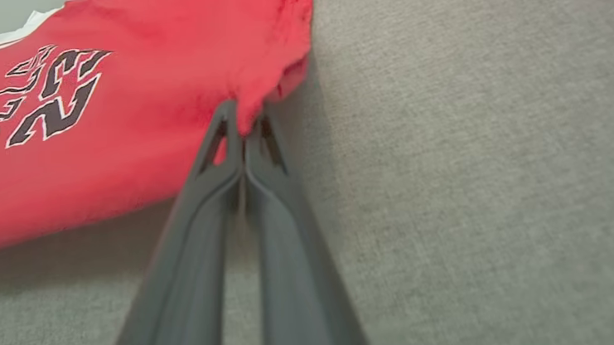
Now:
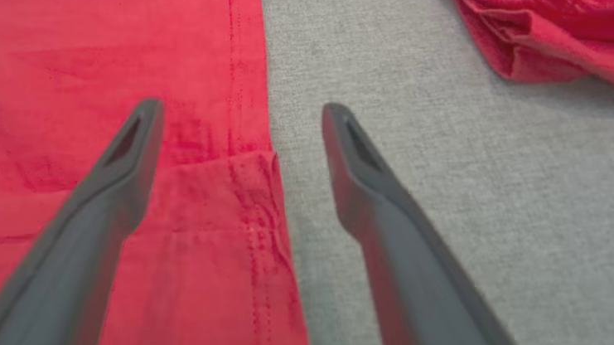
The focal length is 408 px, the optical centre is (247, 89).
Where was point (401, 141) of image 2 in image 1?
[520, 38]
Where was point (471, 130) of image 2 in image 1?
[588, 13]
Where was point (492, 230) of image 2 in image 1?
out of view
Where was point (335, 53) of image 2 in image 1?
out of view
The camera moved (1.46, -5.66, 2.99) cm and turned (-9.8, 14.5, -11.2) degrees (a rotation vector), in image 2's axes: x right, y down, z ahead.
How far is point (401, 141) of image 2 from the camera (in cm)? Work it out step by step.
Match in image 1: (520, 38)
Lens distortion: small
Corrected for the turn = (520, 38) rotated by (9.8, -14.5, 11.2) degrees = (405, 16)
Shift in y = 16 - 141 = -125 px
Pixels from centre = 16 - 89 = -73 px
Depth = (focal length * move down - pixels from centre * move ahead) / shift = (408 * (-5.66) - (-73) * 2.99) / (-125) = (-2309.28 - (-218.27)) / (-125) = -2091.01 / (-125) = 16.7 cm
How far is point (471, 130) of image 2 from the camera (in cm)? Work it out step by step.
Match in image 1: (588, 13)
Lens distortion: too large to triangulate
Depth by eye: about 16.8 cm
